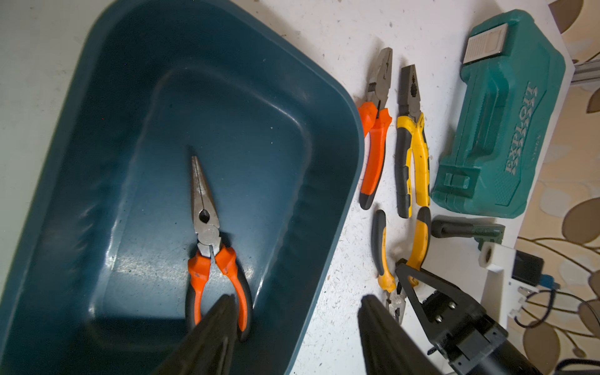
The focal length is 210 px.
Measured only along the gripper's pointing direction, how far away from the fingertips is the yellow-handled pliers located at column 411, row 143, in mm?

190mm.

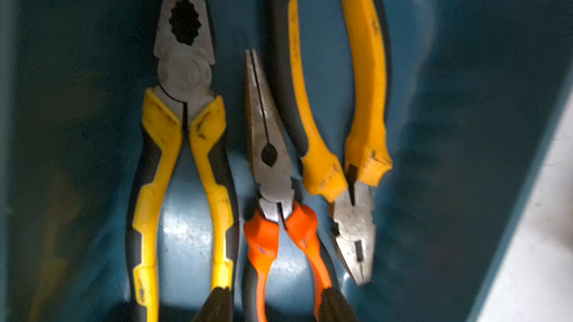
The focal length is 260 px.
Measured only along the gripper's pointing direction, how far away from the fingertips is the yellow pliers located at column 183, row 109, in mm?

42mm.

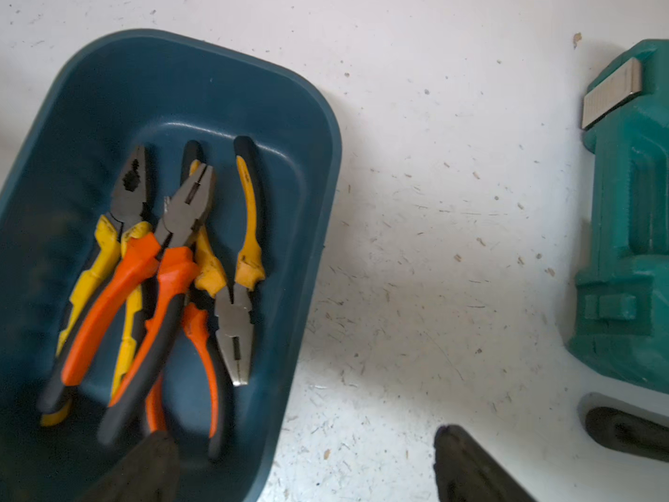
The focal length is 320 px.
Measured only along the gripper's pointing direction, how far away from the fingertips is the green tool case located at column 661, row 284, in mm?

115mm.

